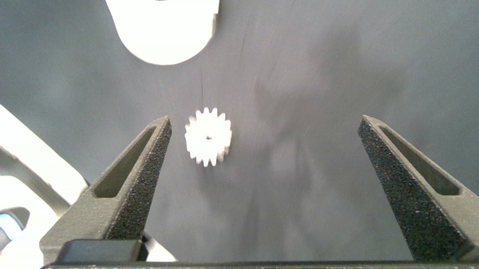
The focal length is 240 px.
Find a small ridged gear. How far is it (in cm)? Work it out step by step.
Location: (208, 128)
Opposite edges: (208, 108), (208, 164)
Apparent size = 164 - 108 = 56 px
Physical size ~ 6.6 cm
Depth = focal length * physical size / apparent size = 240 * 6.6 / 56 = 28.3 cm
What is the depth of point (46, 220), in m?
0.339
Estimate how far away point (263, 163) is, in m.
0.291
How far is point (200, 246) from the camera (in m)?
0.294
